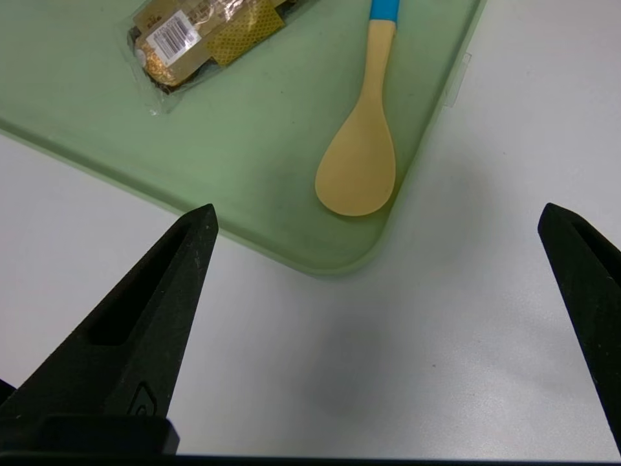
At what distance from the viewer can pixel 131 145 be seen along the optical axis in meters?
0.263

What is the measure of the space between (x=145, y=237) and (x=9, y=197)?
10.2 centimetres

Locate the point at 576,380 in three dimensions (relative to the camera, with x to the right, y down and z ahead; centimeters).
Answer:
(13.0, 7.2, 19.4)

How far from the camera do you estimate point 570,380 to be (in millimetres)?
195

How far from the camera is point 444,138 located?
0.220 meters

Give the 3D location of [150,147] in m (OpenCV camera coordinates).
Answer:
(-0.096, -0.051, 0.260)

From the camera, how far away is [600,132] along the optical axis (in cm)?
20.1

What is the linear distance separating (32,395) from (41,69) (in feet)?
0.940

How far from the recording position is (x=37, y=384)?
0.220ft

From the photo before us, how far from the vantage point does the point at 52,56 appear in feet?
0.926

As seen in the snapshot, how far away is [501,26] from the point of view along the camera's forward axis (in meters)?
0.217

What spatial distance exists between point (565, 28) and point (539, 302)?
0.143 metres

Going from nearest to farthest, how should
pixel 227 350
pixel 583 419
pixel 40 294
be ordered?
1. pixel 583 419
2. pixel 227 350
3. pixel 40 294

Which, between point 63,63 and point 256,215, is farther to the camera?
point 63,63

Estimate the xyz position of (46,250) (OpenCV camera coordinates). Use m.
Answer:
(-0.165, 0.011, 0.273)

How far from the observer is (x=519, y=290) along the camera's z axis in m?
0.204

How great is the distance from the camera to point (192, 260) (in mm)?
102

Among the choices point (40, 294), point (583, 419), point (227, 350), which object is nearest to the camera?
point (583, 419)

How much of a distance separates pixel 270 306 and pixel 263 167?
78mm

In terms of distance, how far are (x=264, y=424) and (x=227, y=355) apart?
4.3 centimetres

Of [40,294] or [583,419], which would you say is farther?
[40,294]

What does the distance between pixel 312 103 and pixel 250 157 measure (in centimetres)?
4.7

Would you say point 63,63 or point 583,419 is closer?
point 583,419
